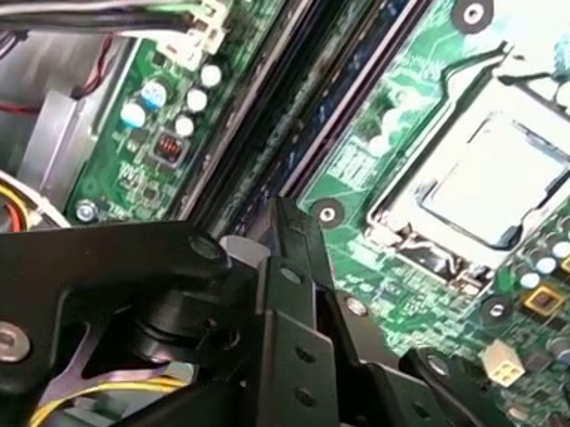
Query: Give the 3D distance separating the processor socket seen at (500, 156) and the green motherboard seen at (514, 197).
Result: ~1.5 centimetres
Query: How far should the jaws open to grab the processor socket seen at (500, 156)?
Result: ~6.6 centimetres
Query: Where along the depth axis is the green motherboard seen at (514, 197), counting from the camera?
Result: ~19.0 centimetres
